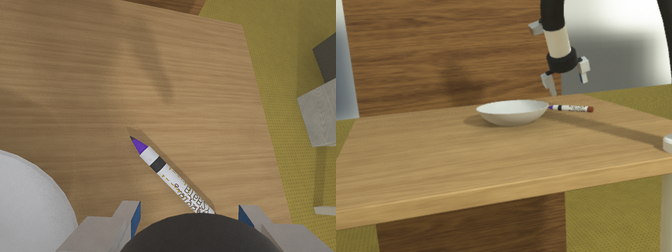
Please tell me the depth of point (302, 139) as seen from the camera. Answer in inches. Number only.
52
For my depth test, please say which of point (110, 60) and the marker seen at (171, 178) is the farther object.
point (110, 60)
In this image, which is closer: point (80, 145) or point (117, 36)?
point (80, 145)
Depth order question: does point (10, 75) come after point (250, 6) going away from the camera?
no
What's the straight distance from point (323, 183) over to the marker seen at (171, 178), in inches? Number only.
58
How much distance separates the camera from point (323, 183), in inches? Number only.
49
